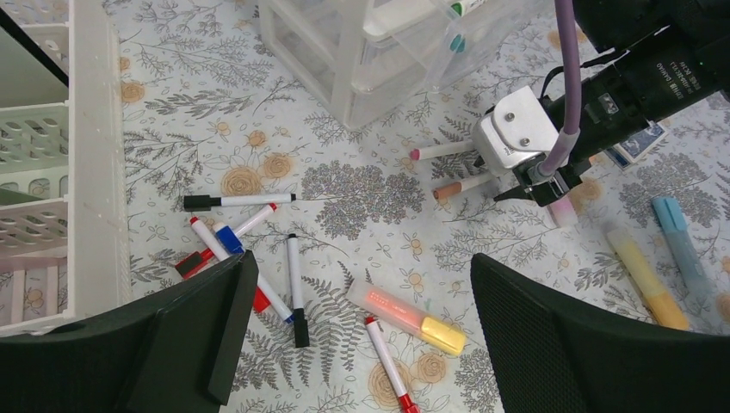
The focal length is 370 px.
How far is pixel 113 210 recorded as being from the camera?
12.39 inches

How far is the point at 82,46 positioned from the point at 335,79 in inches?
8.50

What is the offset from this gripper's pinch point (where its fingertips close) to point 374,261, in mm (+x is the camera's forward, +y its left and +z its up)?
(218, -9, -32)

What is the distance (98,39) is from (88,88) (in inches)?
2.91

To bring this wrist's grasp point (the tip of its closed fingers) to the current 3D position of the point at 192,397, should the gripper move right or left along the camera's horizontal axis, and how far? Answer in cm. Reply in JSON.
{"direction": "left", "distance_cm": 4.2}

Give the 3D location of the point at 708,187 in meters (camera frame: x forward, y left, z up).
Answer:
(0.483, -0.451, 0.031)

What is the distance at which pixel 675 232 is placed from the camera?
429 millimetres

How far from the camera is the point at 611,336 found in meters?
0.064

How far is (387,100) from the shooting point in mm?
405

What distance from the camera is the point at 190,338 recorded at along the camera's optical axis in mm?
93

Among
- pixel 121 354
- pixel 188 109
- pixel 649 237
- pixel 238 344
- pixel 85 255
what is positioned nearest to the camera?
pixel 121 354

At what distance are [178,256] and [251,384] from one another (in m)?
0.131

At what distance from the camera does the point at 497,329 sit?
119mm

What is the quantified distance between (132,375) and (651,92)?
1.085 ft

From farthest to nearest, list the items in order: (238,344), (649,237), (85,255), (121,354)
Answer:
(649,237) > (85,255) > (238,344) > (121,354)

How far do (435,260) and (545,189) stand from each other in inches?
5.20

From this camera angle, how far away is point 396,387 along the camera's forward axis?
320mm

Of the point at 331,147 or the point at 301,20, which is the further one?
the point at 331,147

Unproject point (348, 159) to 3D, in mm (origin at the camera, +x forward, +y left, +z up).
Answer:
(405, 20, 56)

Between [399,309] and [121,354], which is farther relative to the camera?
[399,309]

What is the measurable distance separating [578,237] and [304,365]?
0.328 meters

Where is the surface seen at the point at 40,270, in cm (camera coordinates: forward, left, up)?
(31.1, 27.7, -5.1)

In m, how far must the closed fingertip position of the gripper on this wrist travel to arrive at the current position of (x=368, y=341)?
0.215

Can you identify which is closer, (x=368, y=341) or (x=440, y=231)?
(x=368, y=341)

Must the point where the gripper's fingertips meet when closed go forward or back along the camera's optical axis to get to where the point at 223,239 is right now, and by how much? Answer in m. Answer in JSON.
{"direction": "forward", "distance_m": 0.180}

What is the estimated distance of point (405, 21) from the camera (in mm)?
303

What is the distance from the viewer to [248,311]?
5.49 inches
